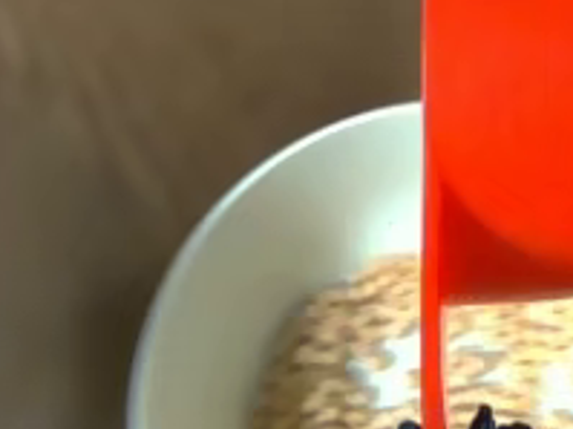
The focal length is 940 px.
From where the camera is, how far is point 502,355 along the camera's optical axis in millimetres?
307

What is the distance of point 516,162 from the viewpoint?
0.316ft

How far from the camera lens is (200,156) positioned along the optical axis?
42.1 centimetres

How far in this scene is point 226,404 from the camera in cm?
30.6

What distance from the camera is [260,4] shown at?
44.4 centimetres

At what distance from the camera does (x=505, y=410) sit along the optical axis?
0.299m

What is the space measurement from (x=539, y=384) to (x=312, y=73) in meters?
0.184

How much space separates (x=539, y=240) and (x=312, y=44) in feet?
1.110

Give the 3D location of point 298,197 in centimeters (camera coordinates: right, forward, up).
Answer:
(0.5, 30.0, 0.6)

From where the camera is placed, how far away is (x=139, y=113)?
1.441ft

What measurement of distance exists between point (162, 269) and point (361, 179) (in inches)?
5.23

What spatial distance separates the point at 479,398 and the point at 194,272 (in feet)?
0.332

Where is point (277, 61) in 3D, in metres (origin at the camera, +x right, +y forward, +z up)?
(-0.002, 0.428, 0.069)

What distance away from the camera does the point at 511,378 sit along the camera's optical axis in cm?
30.2

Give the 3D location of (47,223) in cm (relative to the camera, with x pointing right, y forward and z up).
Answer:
(-10.2, 43.1, -0.3)

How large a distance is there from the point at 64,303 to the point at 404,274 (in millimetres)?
161

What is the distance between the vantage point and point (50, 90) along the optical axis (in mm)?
460
